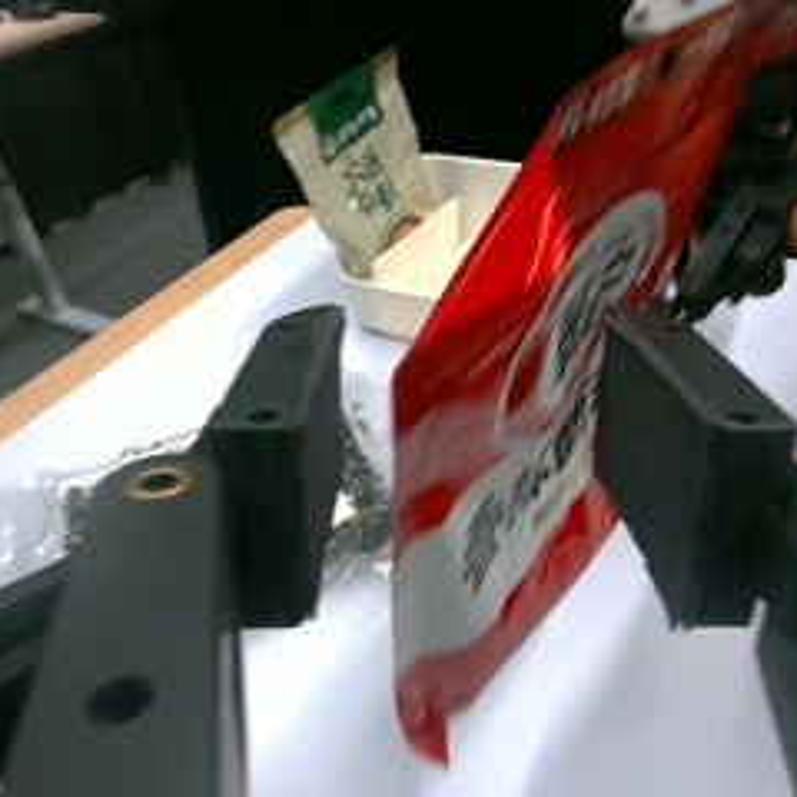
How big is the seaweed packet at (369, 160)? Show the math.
Real size ≈ 12.4 cm
Endpoints: (331, 84), (405, 233)
Apparent size = √((405 - 331)² + (233 - 84)²) = 166 px
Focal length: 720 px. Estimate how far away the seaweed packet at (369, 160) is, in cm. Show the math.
Distance from the camera = focal length · real size / apparent size = 720 · 12.4 / 166 = 53.8 cm
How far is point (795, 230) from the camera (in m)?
0.246
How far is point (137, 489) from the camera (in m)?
0.075
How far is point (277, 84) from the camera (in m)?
1.432
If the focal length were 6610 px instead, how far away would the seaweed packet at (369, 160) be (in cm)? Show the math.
Distance from the camera = focal length · real size / apparent size = 6610 · 12.4 / 166 = 493.8 cm
